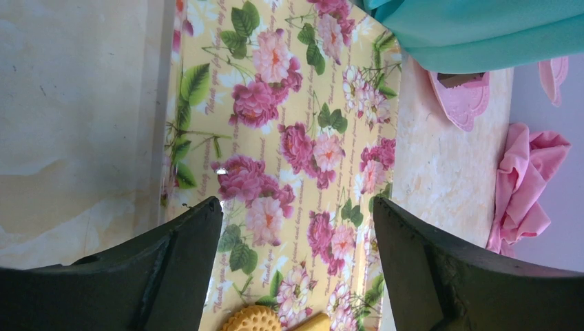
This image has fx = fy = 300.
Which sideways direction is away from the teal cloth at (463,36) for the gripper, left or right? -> Left
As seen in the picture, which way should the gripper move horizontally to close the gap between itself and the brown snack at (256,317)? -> Left
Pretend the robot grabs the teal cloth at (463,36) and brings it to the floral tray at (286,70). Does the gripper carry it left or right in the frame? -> Left
